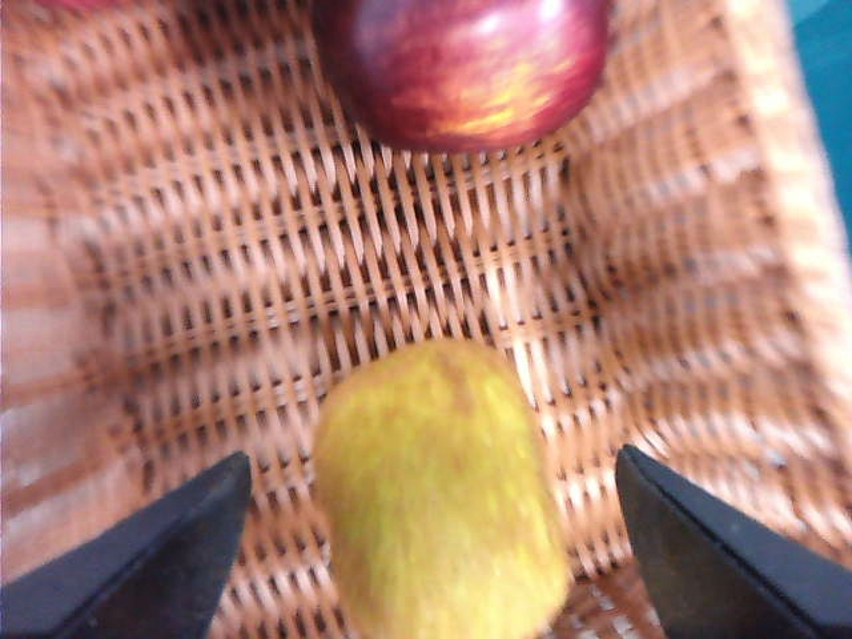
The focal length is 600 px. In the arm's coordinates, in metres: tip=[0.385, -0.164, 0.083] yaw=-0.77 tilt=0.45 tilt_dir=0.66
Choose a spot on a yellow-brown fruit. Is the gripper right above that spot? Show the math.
Yellow-brown fruit: pixel (439, 494)
Spot straight below the gripper: (440, 465)
Error right in the image ~ -0.001 m
Error up in the image ~ -0.005 m
Image right, in the arm's axes = (cos(yaw), sin(yaw)) = (cos(-0.77), sin(-0.77)) = (0.718, -0.696)
Image up, in the arm's axes = (-sin(yaw), cos(yaw)) = (0.696, 0.718)
Move = error right * image right + error up * image up = -0.001 * (0.718, -0.696) + (-0.005) * (0.696, 0.718) = (-0.004, -0.003) m
Target = tip + move = (0.385, -0.164) + (-0.004, -0.003) = (0.381, -0.167) m
Length of the move = sqrt((-0.004)**2 + (-0.003)**2) = 0.005 m
Lined up (within 0.02 m)? 0.005 < 0.02, so yes
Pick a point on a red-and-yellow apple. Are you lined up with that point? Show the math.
Red-and-yellow apple: pixel (459, 60)
Spot straight below the gripper: (440, 465)
Error right in the image ~ 0.003 m
Error up in the image ~ 0.080 m
Image right, in the arm's axes = (cos(yaw), sin(yaw)) = (cos(-0.77), sin(-0.77)) = (0.718, -0.696)
Image up, in the arm's axes = (-sin(yaw), cos(yaw)) = (0.696, 0.718)
Move = error right * image right + error up * image up = 0.003 * (0.718, -0.696) + 0.080 * (0.696, 0.718) = (0.058, 0.055) m
Target = tip + move = (0.385, -0.164) + (0.058, 0.055) = (0.443, -0.109) m
Length of the move = sqrt(0.058**2 + 0.055**2) = 0.080 m
Lined up (within 0.02 m)? 0.080 >= 0.02, so no
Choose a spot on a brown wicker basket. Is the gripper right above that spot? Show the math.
Brown wicker basket: pixel (201, 240)
Spot straight below the gripper: (440, 465)
Error right in the image ~ -0.061 m
Error up in the image ~ 0.055 m
Image right, in the arm's axes = (cos(yaw), sin(yaw)) = (cos(-0.77), sin(-0.77)) = (0.718, -0.696)
Image up, in the arm's axes = (-sin(yaw), cos(yaw)) = (0.696, 0.718)
Move = error right * image right + error up * image up = -0.061 * (0.718, -0.696) + 0.055 * (0.696, 0.718) = (-0.006, 0.082) m
Target = tip + move = (0.385, -0.164) + (-0.006, 0.082) = (0.379, -0.082) m
Length of the move = sqrt((-0.006)**2 + 0.082**2) = 0.082 m
Lined up (within 0.02 m)? 0.082 >= 0.02, so no
